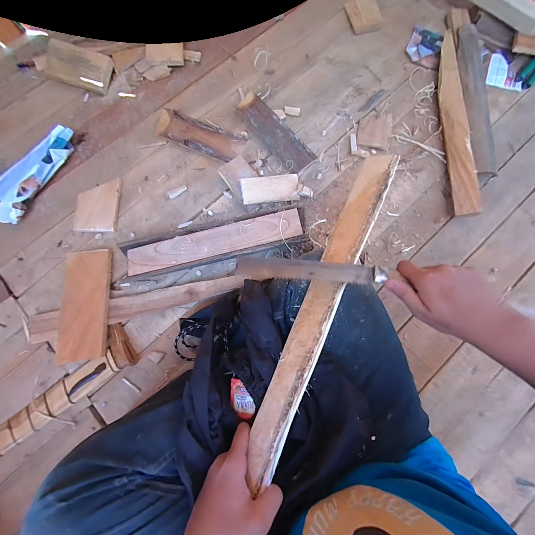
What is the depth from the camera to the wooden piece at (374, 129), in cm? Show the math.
Opposite edges: (374, 113), (375, 149)
Actual size across the view ≈ 9.5 cm
Apparent size = √((375 − 374)² + (149 − 113)²) = 36 px
Focal length ≈ 230 px
Depth = focal length × actual size / apparent size = 230 × 9.5 / 36 = 60.7 cm
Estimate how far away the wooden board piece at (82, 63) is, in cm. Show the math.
Opposite edges: (45, 55), (112, 77)
Actual size across the view ≈ 18.8 cm
Apparent size = √((112 − 45)² + (77 − 55)²) = 71 px
Depth = focal length × actual size / apparent size = 230 × 18.8 / 71 = 60.9 cm
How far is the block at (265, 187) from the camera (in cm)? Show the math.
Opposite edges: (240, 191), (298, 185)
Actual size across the view ≈ 14.0 cm
Apparent size = √((298 − 240)² + (191 − 185)²) = 58 px
Depth = focal length × actual size / apparent size = 230 × 14.0 / 58 = 55.5 cm
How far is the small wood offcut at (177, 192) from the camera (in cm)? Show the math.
Opposite edges: (167, 196), (187, 187)
Actual size across the view ≈ 5.3 cm
Apparent size = √((187 − 167)² + (196 − 187)²) = 22 px
Depth = focal length × actual size / apparent size = 230 × 5.3 / 22 = 55.4 cm
